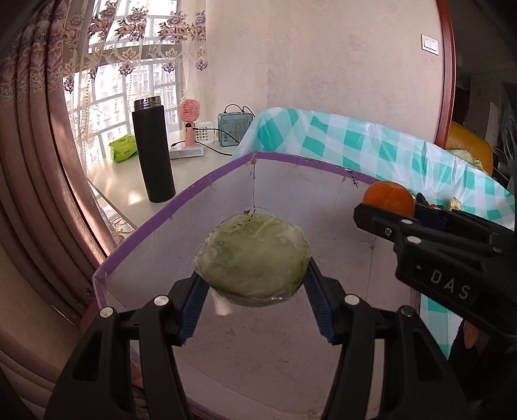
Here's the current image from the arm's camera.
Quick check: width of the plastic-wrapped green cabbage? Roughly is fine. About 6 centimeters.
What's the as-the-crow-flies distance from the plastic-wrapped green cabbage located at x=255, y=257 to the orange located at x=388, y=196? Roughly is fine. It's about 10 centimeters.
How far is the orange located at x=388, y=196 from where the picture was taken? Roughly is fine. Approximately 12 centimeters.
Which is the more faraway one, the black flask or the pink fan? The pink fan sits farther back.
